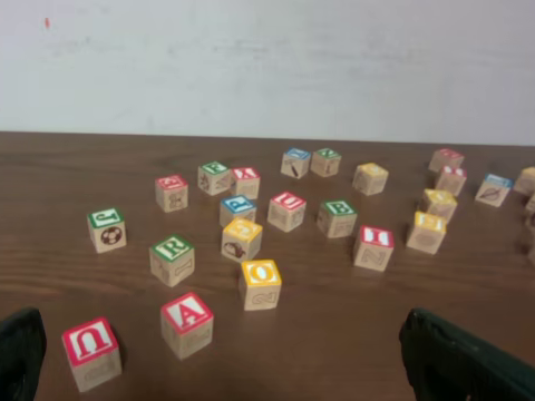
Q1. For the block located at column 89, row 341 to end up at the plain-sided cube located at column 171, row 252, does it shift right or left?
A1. Right

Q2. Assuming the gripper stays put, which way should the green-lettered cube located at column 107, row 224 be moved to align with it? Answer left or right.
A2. Right

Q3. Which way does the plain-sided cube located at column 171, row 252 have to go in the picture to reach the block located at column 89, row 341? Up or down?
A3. Down

